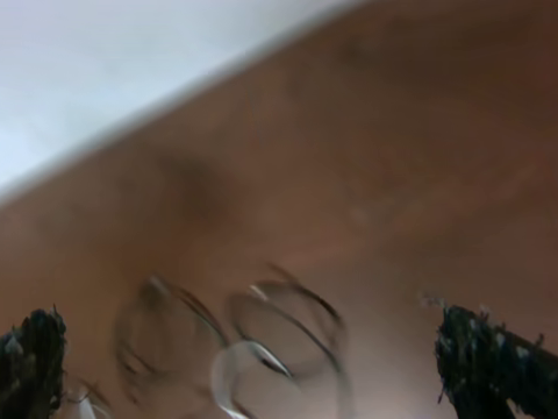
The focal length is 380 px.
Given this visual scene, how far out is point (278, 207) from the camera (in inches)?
21.68

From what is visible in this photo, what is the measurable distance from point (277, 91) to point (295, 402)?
445 mm

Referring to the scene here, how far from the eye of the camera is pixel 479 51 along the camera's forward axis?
509mm

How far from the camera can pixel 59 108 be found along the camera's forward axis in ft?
1.83

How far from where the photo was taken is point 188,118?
636mm

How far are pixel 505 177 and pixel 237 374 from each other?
0.42 meters

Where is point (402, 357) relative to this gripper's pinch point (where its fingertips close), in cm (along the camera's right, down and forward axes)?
(15.5, 14.2, 36.9)

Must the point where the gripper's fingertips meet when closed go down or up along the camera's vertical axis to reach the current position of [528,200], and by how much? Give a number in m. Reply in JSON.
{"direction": "up", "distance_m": 0.044}

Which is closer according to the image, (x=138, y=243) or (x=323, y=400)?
(x=323, y=400)

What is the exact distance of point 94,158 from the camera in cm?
68.8

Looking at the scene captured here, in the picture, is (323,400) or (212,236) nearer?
(323,400)

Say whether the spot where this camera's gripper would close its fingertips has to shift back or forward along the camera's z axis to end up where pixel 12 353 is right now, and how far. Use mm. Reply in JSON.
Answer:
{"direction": "back", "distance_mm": 24}

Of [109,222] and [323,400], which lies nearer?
[323,400]

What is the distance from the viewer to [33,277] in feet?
2.22

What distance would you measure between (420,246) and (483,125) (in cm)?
16.9

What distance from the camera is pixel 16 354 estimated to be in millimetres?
72

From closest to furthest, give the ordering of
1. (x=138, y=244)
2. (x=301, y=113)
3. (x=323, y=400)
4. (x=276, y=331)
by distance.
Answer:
(x=323, y=400) < (x=276, y=331) < (x=301, y=113) < (x=138, y=244)

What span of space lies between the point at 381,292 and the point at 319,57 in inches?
13.95

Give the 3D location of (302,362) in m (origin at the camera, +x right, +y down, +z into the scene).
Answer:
(0.030, 0.199, 0.497)

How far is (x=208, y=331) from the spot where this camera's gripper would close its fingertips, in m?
0.48

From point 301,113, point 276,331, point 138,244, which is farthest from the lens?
point 138,244

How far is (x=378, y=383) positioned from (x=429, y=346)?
7.5cm

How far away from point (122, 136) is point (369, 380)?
1.848ft

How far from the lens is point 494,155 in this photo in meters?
0.48

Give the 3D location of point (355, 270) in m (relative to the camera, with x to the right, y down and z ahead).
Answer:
(0.097, 0.079, 0.500)

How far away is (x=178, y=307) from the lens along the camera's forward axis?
22.35 inches

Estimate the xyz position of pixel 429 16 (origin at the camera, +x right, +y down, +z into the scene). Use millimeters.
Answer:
(207, -266, 539)
